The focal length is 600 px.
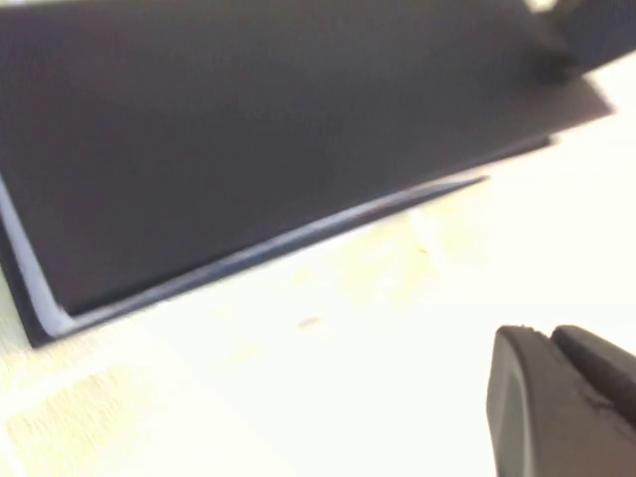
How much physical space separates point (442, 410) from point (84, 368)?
0.374 ft

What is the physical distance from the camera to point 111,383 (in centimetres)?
15.1

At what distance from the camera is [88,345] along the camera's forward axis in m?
0.15

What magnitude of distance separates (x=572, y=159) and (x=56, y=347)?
0.692 feet

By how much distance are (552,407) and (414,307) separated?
11.8 centimetres

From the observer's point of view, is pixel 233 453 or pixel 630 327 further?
pixel 630 327

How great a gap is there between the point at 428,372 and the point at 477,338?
0.03 metres

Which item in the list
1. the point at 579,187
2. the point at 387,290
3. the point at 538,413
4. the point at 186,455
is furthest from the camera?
the point at 579,187

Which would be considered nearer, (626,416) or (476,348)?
(626,416)

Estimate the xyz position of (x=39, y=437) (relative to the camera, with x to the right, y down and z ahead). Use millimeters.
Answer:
(-64, 45, 142)

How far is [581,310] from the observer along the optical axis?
24.0 cm

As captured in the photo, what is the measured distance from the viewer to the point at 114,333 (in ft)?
0.50

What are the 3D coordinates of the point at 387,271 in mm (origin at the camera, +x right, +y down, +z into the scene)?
(24, 8, 197)

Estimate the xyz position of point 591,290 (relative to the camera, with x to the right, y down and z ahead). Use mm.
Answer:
(112, 18, 245)

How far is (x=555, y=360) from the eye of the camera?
0.10m

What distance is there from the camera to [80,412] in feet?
0.48

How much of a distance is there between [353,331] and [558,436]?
0.371 ft

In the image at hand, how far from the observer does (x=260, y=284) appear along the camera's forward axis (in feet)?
0.57

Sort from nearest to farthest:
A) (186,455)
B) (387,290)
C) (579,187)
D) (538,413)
1. (538,413)
2. (186,455)
3. (387,290)
4. (579,187)

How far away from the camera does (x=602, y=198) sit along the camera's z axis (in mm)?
260

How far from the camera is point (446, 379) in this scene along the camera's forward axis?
203 mm

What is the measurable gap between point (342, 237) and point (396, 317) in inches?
1.27

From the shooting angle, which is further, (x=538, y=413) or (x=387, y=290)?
(x=387, y=290)
